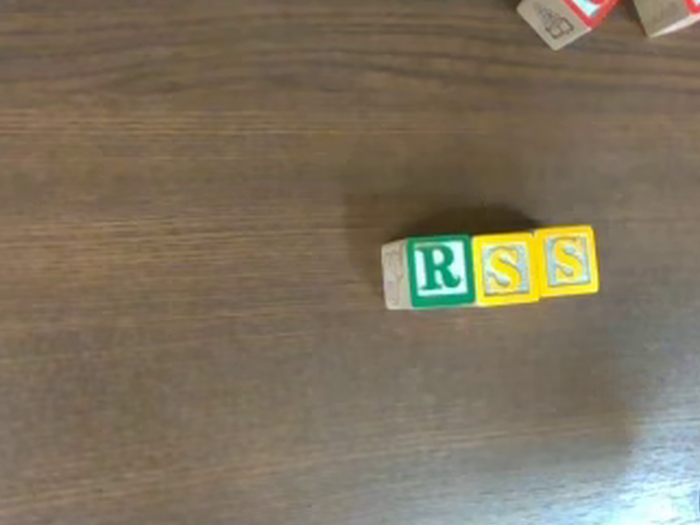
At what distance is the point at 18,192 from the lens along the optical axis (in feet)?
0.93

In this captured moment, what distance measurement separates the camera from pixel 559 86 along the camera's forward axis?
0.36 meters

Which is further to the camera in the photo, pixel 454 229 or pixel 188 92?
pixel 454 229

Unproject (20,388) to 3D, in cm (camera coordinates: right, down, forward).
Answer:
(-13.3, 5.1, 28.1)

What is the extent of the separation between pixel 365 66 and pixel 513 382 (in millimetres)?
165

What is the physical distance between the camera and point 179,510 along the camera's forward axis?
0.30 m

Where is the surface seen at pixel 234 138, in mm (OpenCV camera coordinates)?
(-52, -55, 311)

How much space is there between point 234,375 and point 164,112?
0.12 metres

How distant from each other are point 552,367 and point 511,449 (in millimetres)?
45

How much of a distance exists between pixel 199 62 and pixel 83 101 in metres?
0.05

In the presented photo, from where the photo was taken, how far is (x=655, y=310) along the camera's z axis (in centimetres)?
36.9

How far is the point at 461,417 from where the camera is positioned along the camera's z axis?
33.5cm

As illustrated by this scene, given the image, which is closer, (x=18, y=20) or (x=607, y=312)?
(x=18, y=20)

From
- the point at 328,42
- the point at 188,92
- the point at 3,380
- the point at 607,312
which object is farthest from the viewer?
the point at 607,312

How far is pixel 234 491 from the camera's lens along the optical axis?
11.95 inches

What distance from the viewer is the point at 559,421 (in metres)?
0.35

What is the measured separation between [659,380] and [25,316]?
0.994 ft

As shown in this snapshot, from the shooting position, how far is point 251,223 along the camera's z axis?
311 millimetres

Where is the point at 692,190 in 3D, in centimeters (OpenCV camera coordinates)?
(18.0, -3.8, 38.0)

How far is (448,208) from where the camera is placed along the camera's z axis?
13.34 inches

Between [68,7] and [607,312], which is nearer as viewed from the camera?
[68,7]

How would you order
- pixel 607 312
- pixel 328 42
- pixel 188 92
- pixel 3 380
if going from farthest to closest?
pixel 607 312
pixel 328 42
pixel 188 92
pixel 3 380

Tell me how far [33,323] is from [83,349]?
2.3cm
